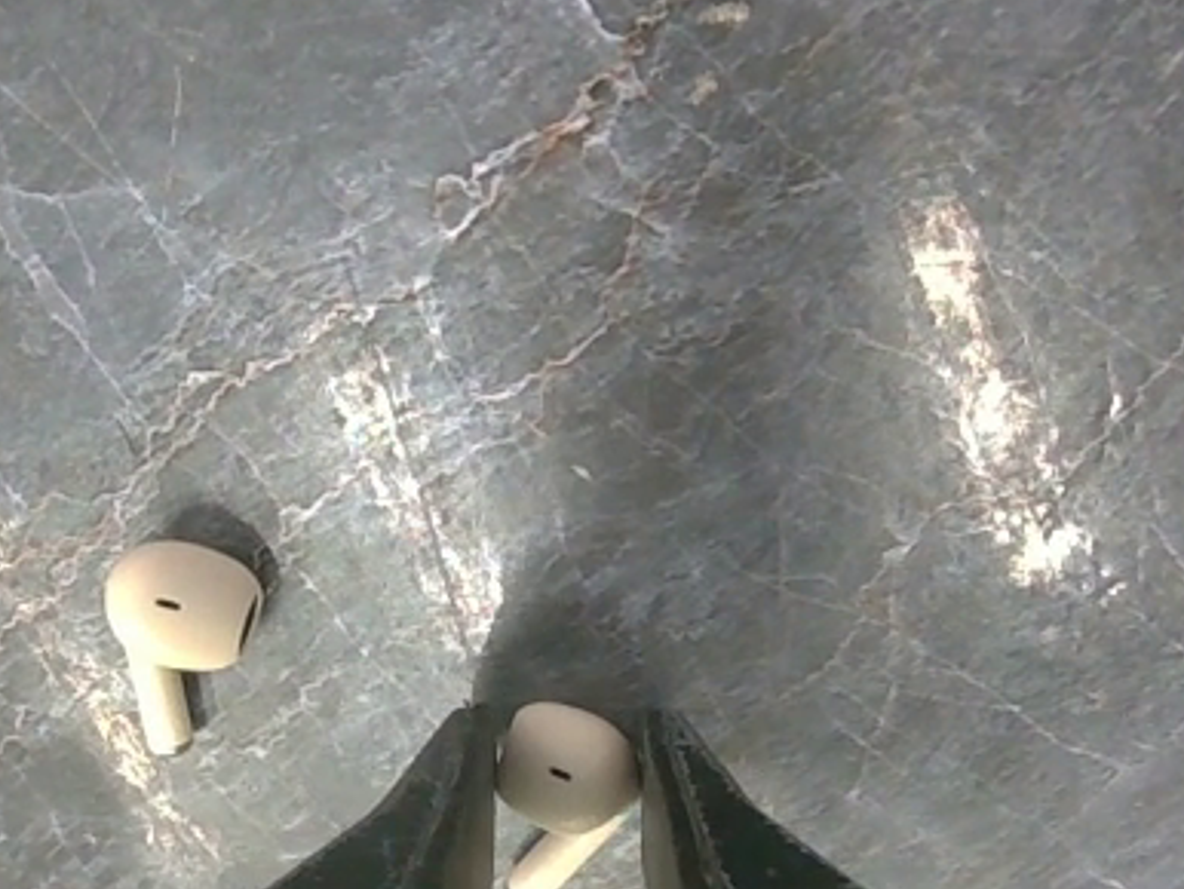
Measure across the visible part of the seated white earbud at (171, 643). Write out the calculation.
Physical size ≈ 1.4 cm
Edges: (105, 611), (218, 667)
Size in the image = sqrt((218 - 105)^2 + (667 - 611)^2) = 126 px
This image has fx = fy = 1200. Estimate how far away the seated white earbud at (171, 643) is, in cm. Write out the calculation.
Depth = focal length * physical size / size in the image = 1200 * 1.4 / 126 = 13.3 cm
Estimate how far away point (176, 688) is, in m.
0.155
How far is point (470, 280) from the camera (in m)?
0.134
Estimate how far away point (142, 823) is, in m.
0.168
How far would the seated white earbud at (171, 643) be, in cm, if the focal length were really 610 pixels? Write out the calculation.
Depth = focal length * physical size / size in the image = 610 * 1.4 / 126 = 6.8 cm
